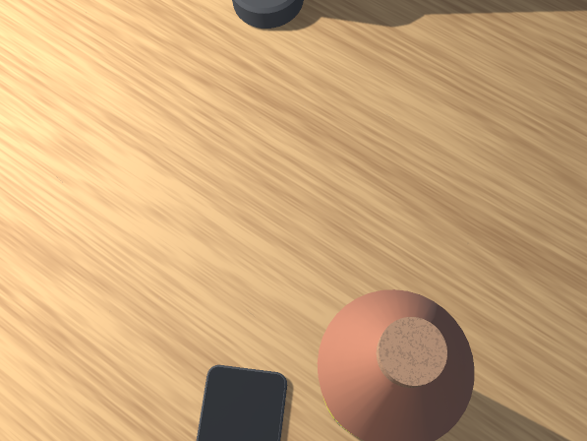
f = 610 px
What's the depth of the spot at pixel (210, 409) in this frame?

557 mm or so.

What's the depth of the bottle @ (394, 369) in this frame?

266 mm or so.

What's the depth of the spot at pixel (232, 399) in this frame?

559 mm or so.

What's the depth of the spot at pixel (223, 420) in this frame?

553 mm or so.

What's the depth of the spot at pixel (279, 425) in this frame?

549 mm or so.

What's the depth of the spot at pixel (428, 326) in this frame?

271 mm or so.

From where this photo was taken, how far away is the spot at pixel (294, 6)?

I'd say 675 mm.

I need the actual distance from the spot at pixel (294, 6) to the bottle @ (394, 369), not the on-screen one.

511 mm or so.

